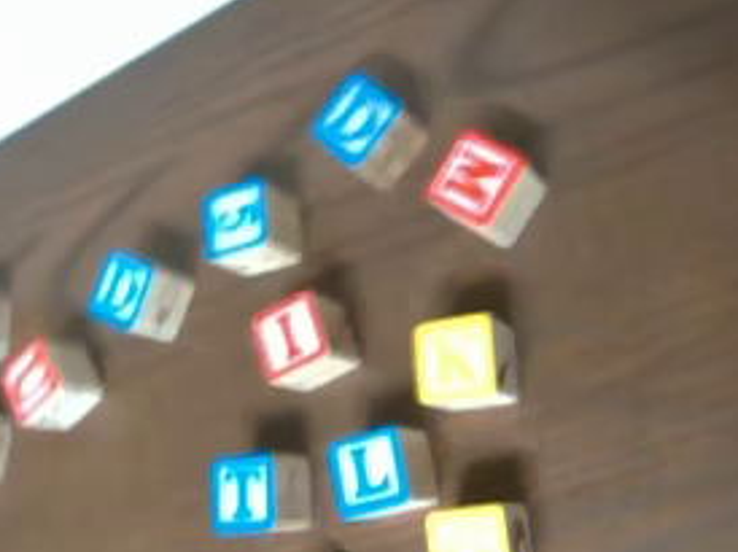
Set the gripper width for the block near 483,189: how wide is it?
4.0 cm.
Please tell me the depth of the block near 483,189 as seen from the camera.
32.5 cm.
